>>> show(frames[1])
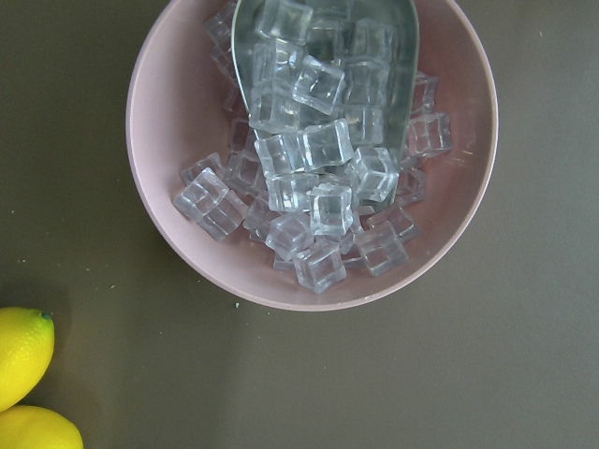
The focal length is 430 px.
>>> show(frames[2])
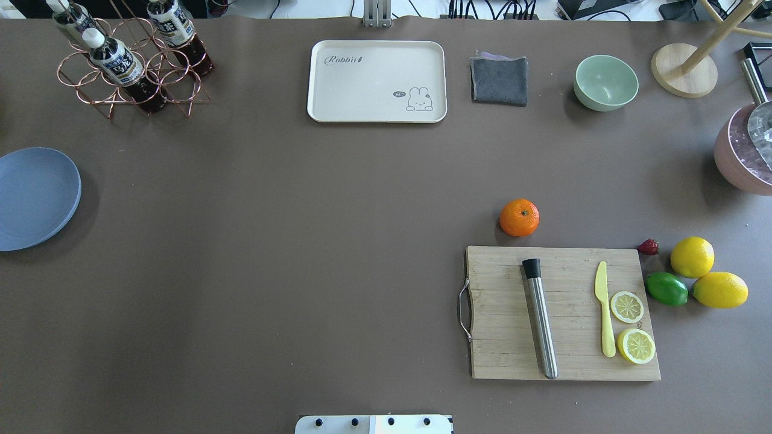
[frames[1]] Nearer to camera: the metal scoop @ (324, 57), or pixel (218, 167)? The metal scoop @ (324, 57).
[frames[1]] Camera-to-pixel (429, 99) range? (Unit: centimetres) It's 27.9 centimeters away.
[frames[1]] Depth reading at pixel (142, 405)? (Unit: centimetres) It's about 34.7 centimeters away.
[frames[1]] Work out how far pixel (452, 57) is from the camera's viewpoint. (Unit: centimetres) 24.8 centimeters.
